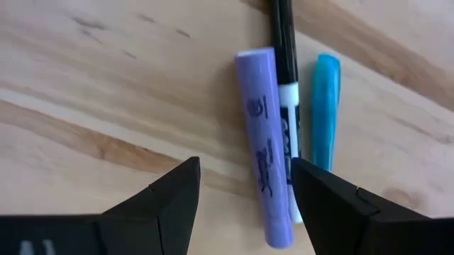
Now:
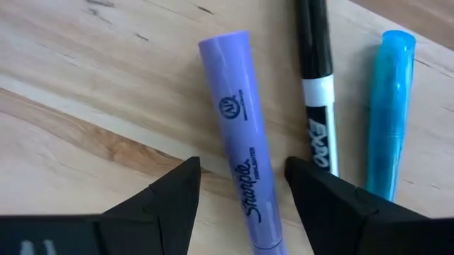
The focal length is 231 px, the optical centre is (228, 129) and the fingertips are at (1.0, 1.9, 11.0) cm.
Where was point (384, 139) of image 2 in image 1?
[324, 132]
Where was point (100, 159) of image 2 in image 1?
[93, 158]
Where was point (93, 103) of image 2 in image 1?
[86, 110]
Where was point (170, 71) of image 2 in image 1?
[155, 82]
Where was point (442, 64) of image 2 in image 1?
[358, 74]
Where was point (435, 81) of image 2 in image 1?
[354, 87]
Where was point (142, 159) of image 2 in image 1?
[131, 157]
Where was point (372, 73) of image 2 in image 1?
[312, 82]
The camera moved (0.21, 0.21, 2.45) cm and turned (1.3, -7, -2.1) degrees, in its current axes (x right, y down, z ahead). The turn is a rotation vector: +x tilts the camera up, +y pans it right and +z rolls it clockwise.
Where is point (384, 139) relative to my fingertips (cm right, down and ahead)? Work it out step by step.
Same point in image 1: (324, 132)
Lens distortion: small, but there's too little parallax to triangulate reliably
Depth by eye ≈ 9.2 cm
Right of the camera = (x - centre x) × depth / focal length = (384 - 228) × 9.2 / 231 = 6.2 cm
Down from the camera = (y - centre y) × depth / focal length = (139 - 129) × 9.2 / 231 = 0.4 cm
From the fingertips = (right, down, depth) - fingertips = (6.2, 0.4, 9.2) - (1.0, 1.9, 11.0) = (5.2, -1.5, -1.8) cm
Between the fingers? no
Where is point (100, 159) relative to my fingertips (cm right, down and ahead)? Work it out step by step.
Same point in image 1: (93, 158)
Lens distortion: small
Corrected for the turn = (93, 158) rotated by (-1.3, 7, 2.1) degrees = (127, 157)
Shift in x = 127 - 100 = 27 px
Pixels from centre = 127 - 228 = -101 px
Depth = (focal length × move right - pixels from centre × move ahead) / shift = (231 × 0.21 - (-101) × 2.45) / 27 = (48.51 - (-247.45)) / 27 = 295.96 / 27 = 11.0 cm
Right of the camera = (x - centre x) × depth / focal length = (100 - 228) × 11.0 / 231 = -6.1 cm
Down from the camera = (y - centre y) × depth / focal length = (159 - 129) × 11.0 / 231 = 1.4 cm
From the fingertips = (right, down, depth) - fingertips = (-6.1, 1.4, 11.0) - (1.0, 1.9, 11.0) = (-7.1, -0.5, 0.0) cm
Between the fingers? no
